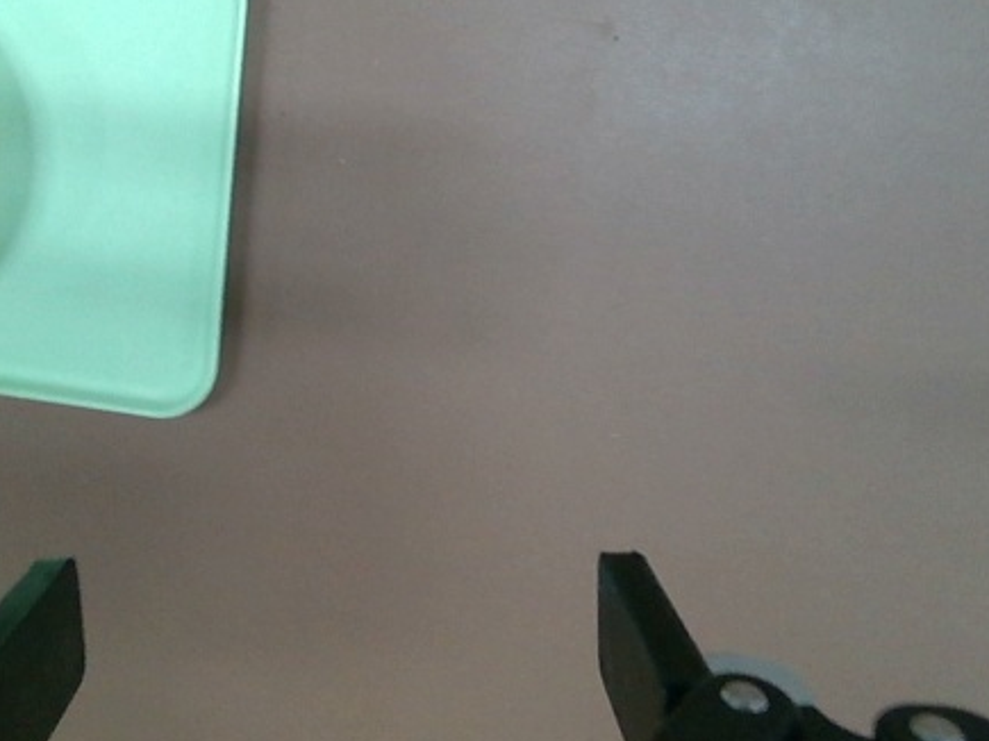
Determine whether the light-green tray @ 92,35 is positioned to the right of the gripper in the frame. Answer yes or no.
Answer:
No
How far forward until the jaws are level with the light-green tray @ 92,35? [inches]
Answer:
13.0 in.
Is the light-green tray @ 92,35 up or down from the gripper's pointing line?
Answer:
Up.
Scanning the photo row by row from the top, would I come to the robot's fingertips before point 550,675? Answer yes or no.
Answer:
Yes.
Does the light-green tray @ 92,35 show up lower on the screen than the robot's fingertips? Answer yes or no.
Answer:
No.
